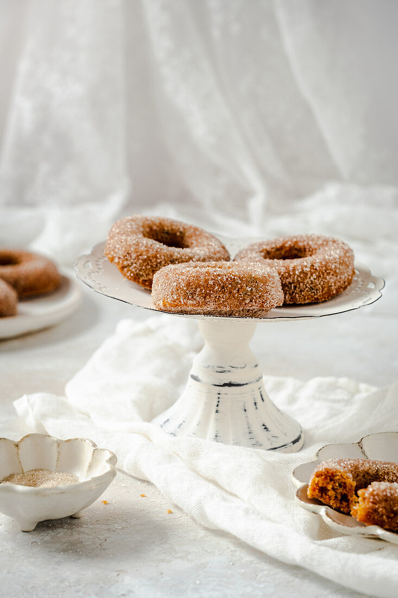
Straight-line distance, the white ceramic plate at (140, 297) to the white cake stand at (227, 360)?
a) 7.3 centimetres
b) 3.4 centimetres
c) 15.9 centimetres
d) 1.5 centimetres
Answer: a)
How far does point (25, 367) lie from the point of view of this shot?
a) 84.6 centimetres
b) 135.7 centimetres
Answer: a)
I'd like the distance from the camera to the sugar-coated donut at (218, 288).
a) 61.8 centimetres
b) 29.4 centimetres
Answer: a)
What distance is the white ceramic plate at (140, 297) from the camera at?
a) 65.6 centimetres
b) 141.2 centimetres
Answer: a)
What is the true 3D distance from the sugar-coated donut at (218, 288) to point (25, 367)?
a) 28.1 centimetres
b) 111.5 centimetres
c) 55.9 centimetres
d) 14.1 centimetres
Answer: a)
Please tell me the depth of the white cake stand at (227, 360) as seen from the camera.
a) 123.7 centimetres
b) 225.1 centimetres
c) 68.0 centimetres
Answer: c)
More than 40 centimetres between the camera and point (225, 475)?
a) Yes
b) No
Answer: a)
